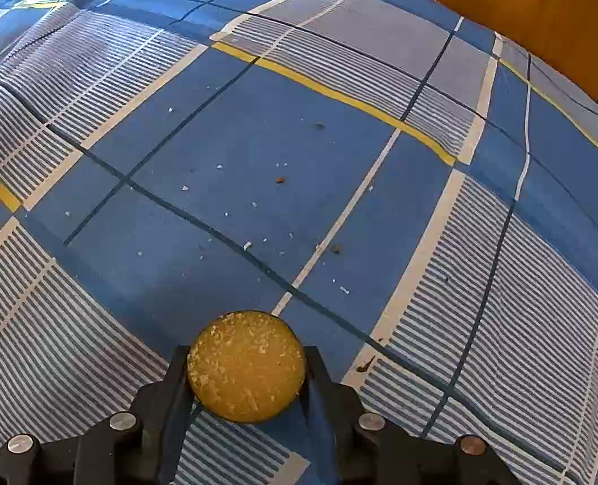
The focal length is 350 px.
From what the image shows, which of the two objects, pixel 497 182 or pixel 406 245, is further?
pixel 497 182

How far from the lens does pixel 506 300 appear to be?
0.145 m

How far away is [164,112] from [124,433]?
161mm

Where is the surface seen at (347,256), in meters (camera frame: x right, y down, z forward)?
(0.020, 0.006, 0.145)

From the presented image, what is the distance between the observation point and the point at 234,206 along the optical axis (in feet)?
0.488

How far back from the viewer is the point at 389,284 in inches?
5.58

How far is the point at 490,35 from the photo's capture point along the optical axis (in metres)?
0.249

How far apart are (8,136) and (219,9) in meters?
0.175

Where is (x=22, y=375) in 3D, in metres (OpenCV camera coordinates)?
(-0.113, 0.055, 0.102)

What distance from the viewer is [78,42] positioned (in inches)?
7.48

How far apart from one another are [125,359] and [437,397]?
12.5 cm

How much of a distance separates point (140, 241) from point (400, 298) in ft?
0.368

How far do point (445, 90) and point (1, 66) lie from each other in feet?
1.032

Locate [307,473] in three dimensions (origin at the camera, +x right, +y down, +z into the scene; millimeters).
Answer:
(6, 83, 106)

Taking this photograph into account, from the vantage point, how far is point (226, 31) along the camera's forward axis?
0.204 m

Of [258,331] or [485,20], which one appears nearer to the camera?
[258,331]

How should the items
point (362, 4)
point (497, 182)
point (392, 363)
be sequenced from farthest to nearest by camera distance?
point (362, 4) → point (497, 182) → point (392, 363)

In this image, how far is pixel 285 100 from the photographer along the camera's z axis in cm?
17.9

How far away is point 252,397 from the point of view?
0.307 ft

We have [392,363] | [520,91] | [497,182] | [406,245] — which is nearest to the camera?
[392,363]

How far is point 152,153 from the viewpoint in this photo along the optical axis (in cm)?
15.7

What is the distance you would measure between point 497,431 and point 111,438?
0.148m

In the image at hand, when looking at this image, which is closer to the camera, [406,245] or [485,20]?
[406,245]
